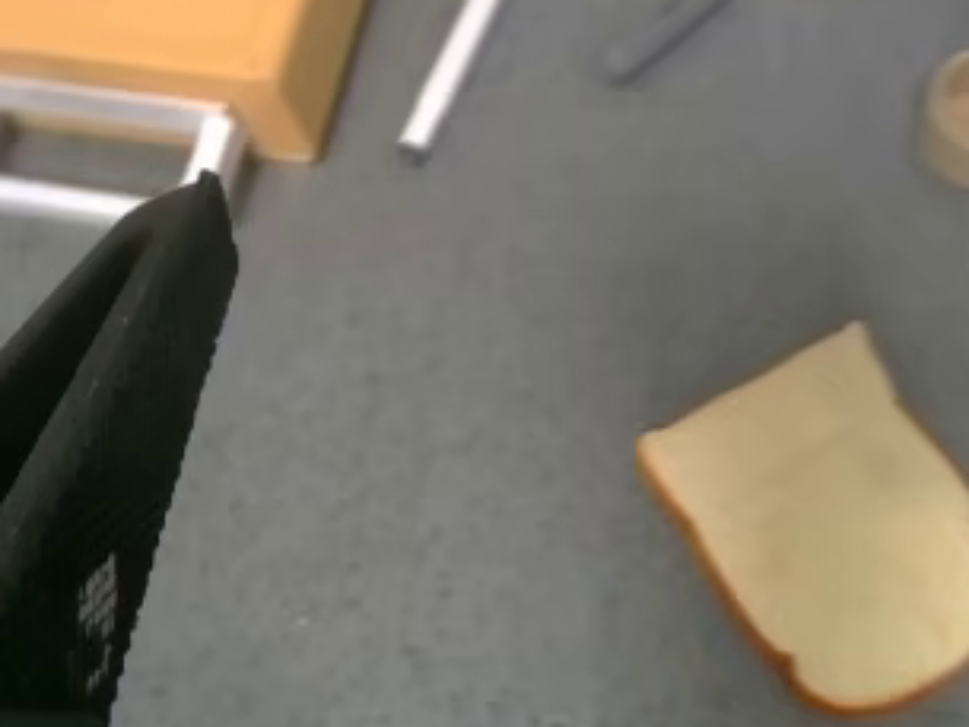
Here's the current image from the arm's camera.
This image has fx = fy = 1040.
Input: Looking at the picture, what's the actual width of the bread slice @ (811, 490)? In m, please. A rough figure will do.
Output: 0.10m.
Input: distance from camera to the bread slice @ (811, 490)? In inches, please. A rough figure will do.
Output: 16in.
